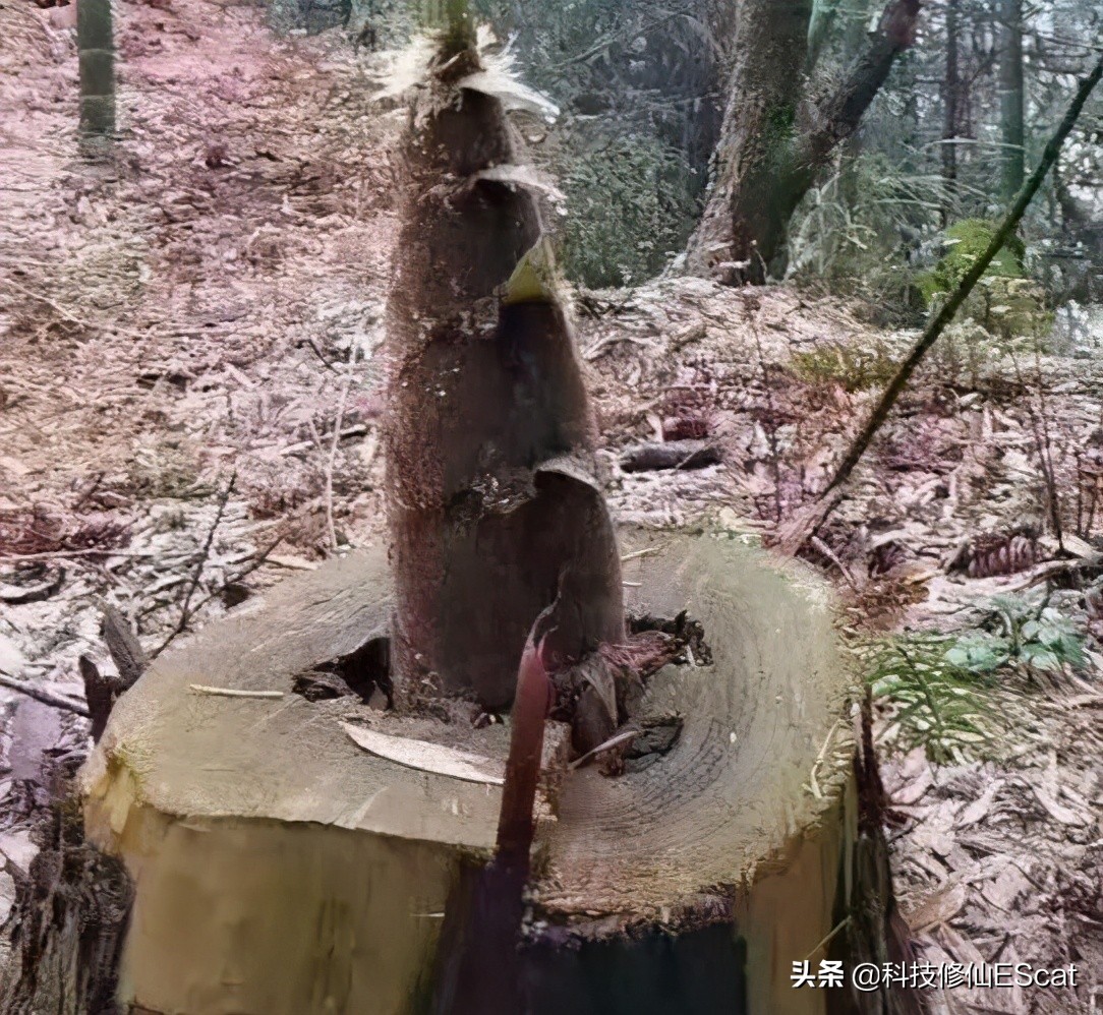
[request] Not the length, the width: how wide is the thin branch located at [334, 449]?
[reply] around 6 mm
[request] the depth at the thin branch located at [334, 449]?
[reply] around 1090 mm
